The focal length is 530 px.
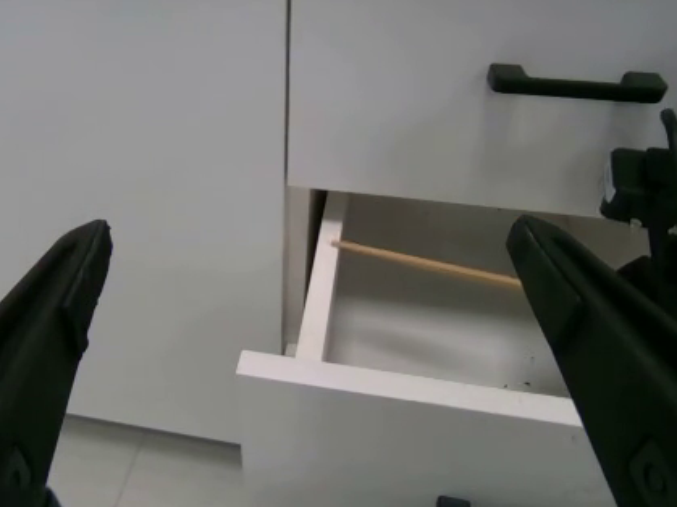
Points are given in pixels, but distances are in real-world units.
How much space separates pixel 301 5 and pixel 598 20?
0.582 ft

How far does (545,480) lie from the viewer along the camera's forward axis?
1.084 feet

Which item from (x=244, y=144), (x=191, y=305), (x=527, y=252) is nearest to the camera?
(x=527, y=252)

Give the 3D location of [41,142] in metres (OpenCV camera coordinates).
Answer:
(-0.244, -0.091, 0.408)

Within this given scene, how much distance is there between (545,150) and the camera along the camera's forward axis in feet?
1.278

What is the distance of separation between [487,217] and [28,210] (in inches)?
20.12

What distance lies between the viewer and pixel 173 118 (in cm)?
38.7

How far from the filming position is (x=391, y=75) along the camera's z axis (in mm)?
361

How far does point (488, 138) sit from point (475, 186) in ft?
0.131

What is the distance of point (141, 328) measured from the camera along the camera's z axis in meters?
0.540

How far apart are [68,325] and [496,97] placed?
1.095ft

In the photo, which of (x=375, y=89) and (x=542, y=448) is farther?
(x=375, y=89)

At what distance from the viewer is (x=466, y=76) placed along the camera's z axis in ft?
1.177

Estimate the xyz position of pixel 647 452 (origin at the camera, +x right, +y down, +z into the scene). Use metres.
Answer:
(0.048, 0.031, 0.088)

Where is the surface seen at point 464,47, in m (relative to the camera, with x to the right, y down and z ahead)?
(0.078, -0.130, 0.348)

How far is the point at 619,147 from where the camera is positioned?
15.18 inches

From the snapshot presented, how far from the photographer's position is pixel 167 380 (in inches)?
23.41

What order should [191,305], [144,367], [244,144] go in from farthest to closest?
[144,367], [191,305], [244,144]

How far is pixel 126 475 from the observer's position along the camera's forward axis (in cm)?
69.9

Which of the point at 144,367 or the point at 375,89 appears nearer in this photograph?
the point at 375,89

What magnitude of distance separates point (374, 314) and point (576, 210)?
0.217 m

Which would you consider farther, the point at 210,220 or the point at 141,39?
the point at 210,220

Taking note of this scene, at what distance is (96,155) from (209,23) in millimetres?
150
